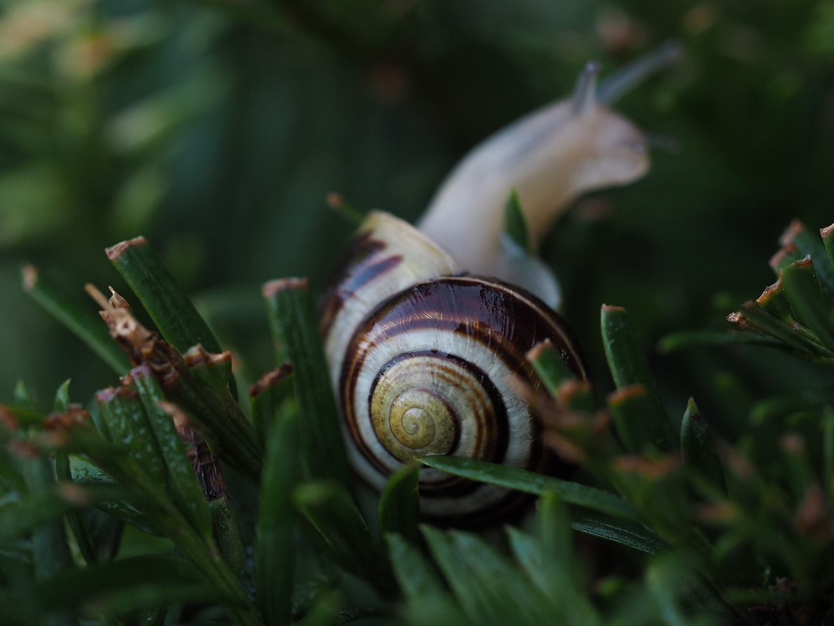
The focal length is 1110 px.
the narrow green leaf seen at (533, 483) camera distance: 8.4 cm
